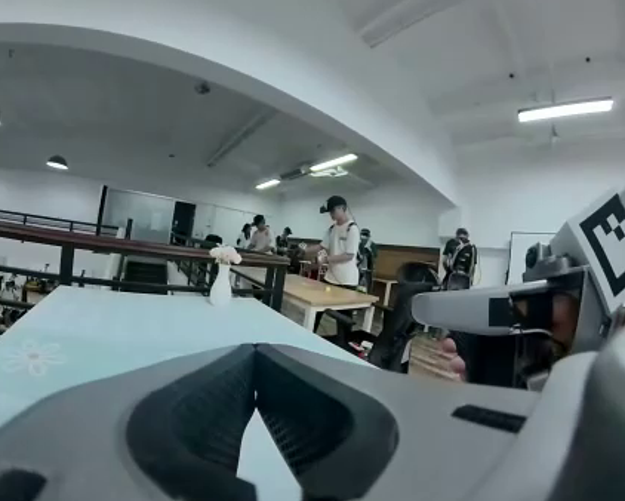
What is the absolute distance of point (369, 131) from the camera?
1927mm

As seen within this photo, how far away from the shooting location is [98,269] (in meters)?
4.005

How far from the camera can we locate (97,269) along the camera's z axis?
3.980m

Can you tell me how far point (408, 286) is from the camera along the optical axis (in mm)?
1225

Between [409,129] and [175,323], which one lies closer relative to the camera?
[175,323]

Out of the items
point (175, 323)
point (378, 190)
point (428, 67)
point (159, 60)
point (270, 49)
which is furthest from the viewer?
point (378, 190)

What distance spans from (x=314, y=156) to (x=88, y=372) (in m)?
5.496

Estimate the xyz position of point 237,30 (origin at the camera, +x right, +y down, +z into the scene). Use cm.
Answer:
(-39.8, -147.7, 104.2)

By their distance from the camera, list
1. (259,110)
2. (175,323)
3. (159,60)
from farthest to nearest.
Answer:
(259,110)
(159,60)
(175,323)

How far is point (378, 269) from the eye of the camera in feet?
15.686

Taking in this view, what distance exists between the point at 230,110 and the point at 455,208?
4.322 metres

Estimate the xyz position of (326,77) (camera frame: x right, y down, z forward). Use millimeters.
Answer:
(190, -1405, 1585)

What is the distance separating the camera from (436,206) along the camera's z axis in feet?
13.796

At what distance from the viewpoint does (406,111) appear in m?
2.526

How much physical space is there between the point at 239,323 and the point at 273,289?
2.188ft

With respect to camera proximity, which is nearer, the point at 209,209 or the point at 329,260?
the point at 329,260

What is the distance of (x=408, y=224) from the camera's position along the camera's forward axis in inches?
180.20

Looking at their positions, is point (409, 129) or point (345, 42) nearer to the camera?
point (345, 42)

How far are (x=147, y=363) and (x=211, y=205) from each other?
5619 mm

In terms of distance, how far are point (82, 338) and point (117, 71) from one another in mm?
3962

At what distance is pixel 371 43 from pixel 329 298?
268.7 cm

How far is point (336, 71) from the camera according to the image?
5.506 ft

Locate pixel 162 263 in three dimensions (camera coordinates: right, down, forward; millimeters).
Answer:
(-4121, 412, 5269)
